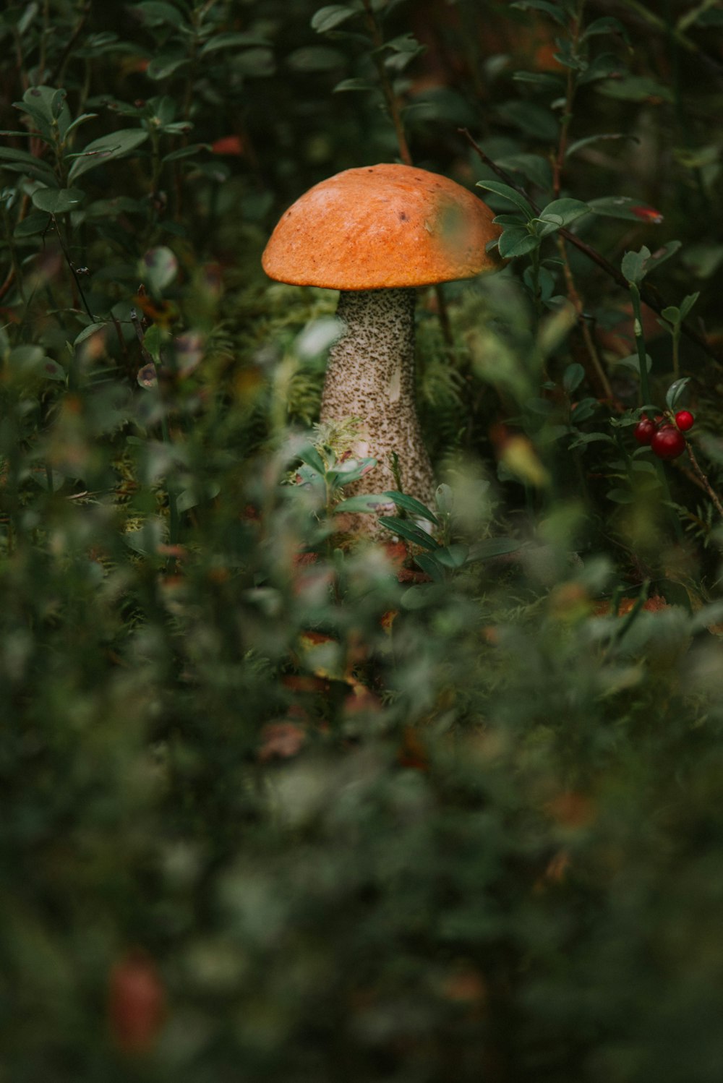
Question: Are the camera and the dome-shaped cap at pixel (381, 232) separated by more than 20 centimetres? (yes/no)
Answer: Yes.

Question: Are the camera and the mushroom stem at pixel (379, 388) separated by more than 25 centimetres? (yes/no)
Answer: Yes.

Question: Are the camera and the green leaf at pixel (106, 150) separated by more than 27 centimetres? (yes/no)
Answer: Yes.

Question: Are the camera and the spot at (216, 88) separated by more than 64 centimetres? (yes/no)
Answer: No.

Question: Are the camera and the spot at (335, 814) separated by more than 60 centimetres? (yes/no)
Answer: No.

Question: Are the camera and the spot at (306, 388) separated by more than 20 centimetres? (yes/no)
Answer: Yes.

